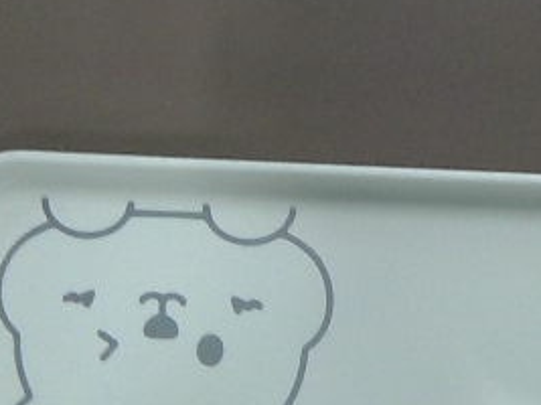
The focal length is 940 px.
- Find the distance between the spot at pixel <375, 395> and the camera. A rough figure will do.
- 11 in
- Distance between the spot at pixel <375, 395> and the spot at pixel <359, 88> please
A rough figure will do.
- 4 in
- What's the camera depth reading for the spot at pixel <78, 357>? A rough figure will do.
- 12 in
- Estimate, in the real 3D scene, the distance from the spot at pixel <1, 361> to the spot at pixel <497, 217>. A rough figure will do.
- 6 in
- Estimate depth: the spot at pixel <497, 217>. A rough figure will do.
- 11 in
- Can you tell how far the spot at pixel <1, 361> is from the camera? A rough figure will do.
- 12 in
